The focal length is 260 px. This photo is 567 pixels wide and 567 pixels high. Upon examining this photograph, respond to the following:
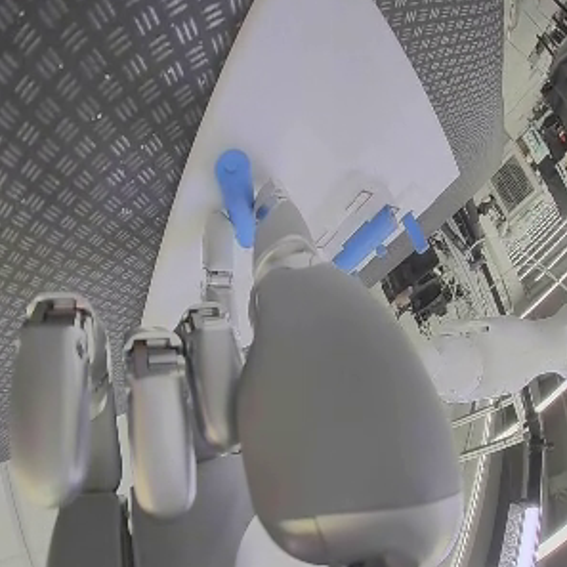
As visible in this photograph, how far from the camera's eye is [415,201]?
0.948 feet

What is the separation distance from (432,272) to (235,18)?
197.9cm

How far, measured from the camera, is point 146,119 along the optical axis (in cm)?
7.3

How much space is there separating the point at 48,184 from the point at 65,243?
0.029 m

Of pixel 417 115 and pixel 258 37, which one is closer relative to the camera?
pixel 258 37

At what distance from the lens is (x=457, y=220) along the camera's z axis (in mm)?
744

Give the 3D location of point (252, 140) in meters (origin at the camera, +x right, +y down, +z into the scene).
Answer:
(-0.012, -0.049, 0.103)

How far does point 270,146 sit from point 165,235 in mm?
62

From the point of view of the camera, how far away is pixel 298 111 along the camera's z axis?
0.338 feet

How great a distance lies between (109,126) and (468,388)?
0.463m

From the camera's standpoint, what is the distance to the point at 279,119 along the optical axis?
0.102 meters

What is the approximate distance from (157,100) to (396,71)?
0.376ft

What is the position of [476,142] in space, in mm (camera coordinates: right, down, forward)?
(255, -150, 269)

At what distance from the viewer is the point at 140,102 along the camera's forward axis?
68 mm

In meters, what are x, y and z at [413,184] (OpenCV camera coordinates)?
(0.135, -0.083, 0.244)

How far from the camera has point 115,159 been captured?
0.252 ft

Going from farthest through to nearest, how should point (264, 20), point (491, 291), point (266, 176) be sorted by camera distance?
point (491, 291) → point (266, 176) → point (264, 20)

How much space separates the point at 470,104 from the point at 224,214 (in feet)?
0.754

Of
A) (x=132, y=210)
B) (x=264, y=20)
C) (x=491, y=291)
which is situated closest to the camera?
(x=264, y=20)

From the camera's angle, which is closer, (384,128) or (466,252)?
(384,128)

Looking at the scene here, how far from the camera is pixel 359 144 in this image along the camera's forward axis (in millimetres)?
144

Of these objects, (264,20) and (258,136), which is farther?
(258,136)

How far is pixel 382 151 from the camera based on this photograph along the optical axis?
16.3 cm
